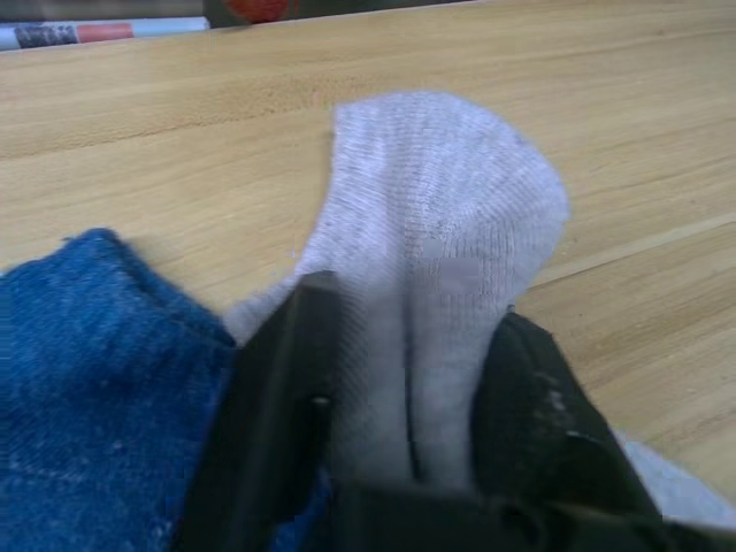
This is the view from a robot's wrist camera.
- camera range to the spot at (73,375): 8.2 centimeters
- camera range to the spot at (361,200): 10.7 centimeters
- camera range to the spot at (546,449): 6.3 centimeters
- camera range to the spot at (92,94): 12.7 centimeters
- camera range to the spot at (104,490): 7.7 centimeters
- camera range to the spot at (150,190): 11.9 centimeters
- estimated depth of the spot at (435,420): 8.2 centimeters
